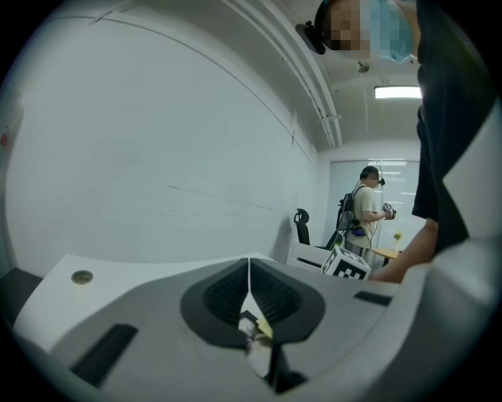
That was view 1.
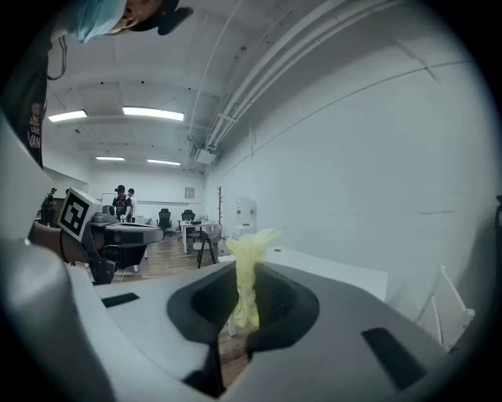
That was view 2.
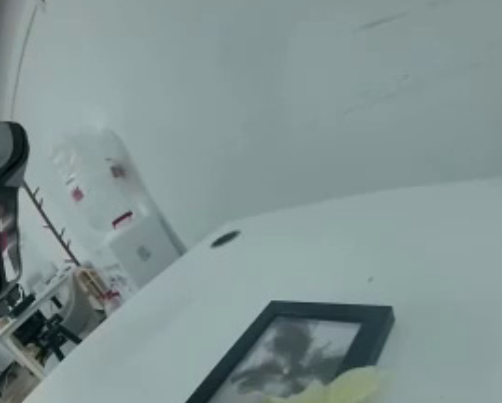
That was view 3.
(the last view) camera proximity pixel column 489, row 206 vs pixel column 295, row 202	Pixel column 489, row 206.
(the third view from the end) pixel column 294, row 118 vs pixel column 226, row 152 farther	Pixel column 294, row 118.
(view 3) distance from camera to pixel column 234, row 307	30 centimetres.
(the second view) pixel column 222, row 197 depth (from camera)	331 centimetres.
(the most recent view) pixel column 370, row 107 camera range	66 centimetres.
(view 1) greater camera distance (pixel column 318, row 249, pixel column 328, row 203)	Pixel column 328, row 203.
